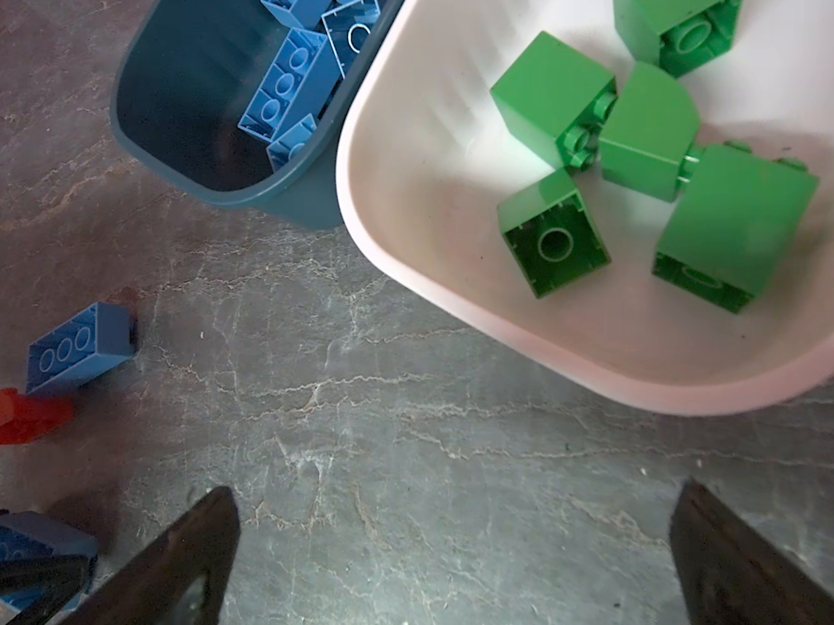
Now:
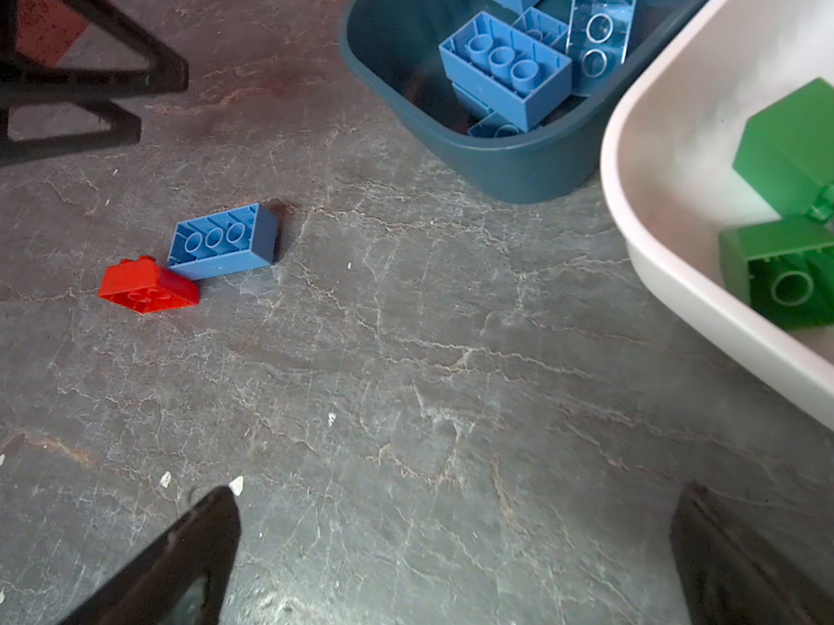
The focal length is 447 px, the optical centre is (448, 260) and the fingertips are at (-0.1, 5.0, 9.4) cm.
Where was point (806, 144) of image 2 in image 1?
[537, 101]
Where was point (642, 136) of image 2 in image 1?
[404, 134]
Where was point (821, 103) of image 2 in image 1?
[546, 56]
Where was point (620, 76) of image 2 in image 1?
[349, 84]
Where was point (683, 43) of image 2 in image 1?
[397, 33]
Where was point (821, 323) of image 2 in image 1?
[592, 267]
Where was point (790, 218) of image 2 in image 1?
[556, 171]
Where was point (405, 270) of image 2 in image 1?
[251, 324]
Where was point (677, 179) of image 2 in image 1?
[464, 159]
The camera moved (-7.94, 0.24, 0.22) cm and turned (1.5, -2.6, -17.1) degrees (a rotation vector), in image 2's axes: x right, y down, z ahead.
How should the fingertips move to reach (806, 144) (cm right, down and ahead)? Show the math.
In image 1: (537, 101)
Lens distortion: small
Corrected for the turn = (537, 101) rotated by (-1.5, 2.6, 17.1) degrees = (599, 148)
Shift in x = 599 - 806 = -207 px
Pixels from centre = 599 - 448 = 151 px
Depth = (focal length × move right - pixels from centre × move ahead) / shift = (447 × (-7.94) - 151 × 0.22) / (-207) = (-3549.18 - 33.22) / (-207) = -3582.4 / (-207) = 17.3 cm
Right of the camera ≈ 13.9 cm
Down from the camera ≈ -4.2 cm
From the fingertips = (right, down, depth) - fingertips = (13.9, -4.2, 17.3) - (-0.1, 5.0, 9.4) = (14.0, -9.2, 7.9) cm
Is that point where the fingertips would close? no
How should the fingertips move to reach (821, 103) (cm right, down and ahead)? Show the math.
In image 1: (546, 56)
Lens distortion: small
Corrected for the turn = (546, 56) rotated by (-1.5, 2.6, 17.1) degrees = (620, 108)
Shift in x = 620 - 821 = -201 px
Pixels from centre = 620 - 448 = 172 px
Depth = (focal length × move right - pixels from centre × move ahead) / shift = (447 × (-7.94) - 172 × 0.22) / (-201) = (-3549.18 - 37.84) / (-201) = -3587.02 / (-201) = 17.8 cm
Right of the camera ≈ 14.9 cm
Down from the camera ≈ -5.9 cm
From the fingertips = (right, down, depth) - fingertips = (14.9, -5.9, 17.8) - (-0.1, 5.0, 9.4) = (15.0, -10.9, 8.4) cm
Is that point where the fingertips would close? no
